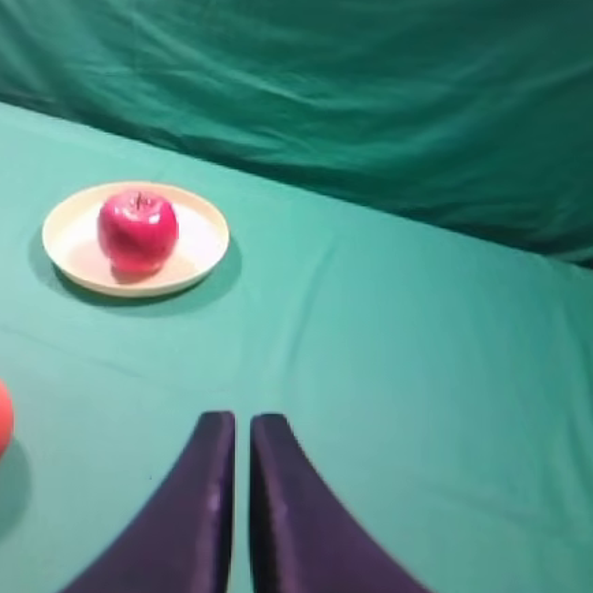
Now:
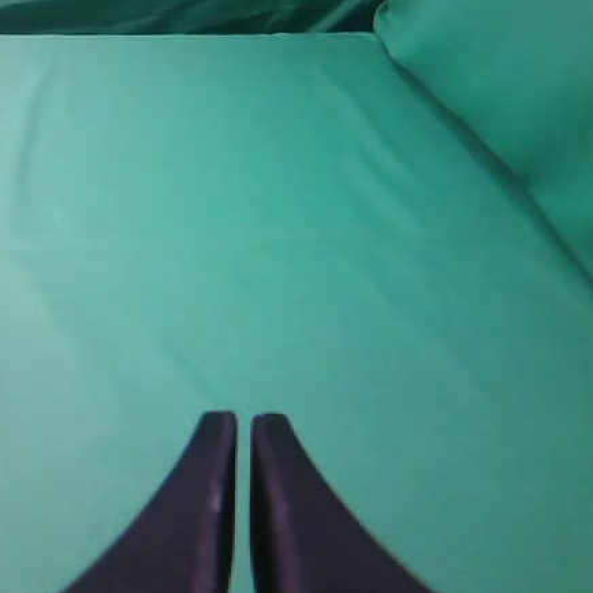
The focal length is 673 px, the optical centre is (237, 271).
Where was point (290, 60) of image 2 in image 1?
[538, 293]
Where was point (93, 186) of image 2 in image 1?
[342, 385]
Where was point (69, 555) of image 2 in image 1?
out of view
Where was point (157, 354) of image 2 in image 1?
hidden
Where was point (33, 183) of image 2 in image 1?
[299, 367]
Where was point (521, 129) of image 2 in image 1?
out of view
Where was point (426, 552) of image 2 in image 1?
out of view
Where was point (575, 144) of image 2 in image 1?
out of view
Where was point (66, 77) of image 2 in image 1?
[344, 255]
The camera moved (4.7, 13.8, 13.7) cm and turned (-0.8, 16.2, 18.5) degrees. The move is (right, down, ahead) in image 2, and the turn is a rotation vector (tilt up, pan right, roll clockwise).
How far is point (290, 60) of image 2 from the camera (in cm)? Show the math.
Same point in image 1: (538, 293)
Lens distortion: small
Without the rotation = (538, 293) rotated by (0.8, -16.2, -18.5) degrees = (324, 222)
Disparity in y = 222 - 60 = 162 px
Pixels from centre = 222 - 271 = -49 px
Depth = (focal length × move down - pixels from centre × move ahead) / disparity = (673 × 13.8 - (-49) × 13.7) / 162 = (9287.4 - (-671.3)) / 162 = 9958.7 / 162 = 61.5 cm
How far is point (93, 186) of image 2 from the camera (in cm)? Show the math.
Same point in image 1: (342, 385)
Lens distortion: small
Without the rotation = (342, 385) rotated by (0.8, -16.2, -18.5) degrees = (183, 366)
Disparity in y = 366 - 186 = 180 px
Pixels from centre = 366 - 271 = 95 px
Depth = (focal length × move down - pixels from centre × move ahead) / disparity = (673 × 13.8 - 95 × 13.7) / 180 = (9287.4 - 1301.5) / 180 = 7985.9 / 180 = 44.4 cm
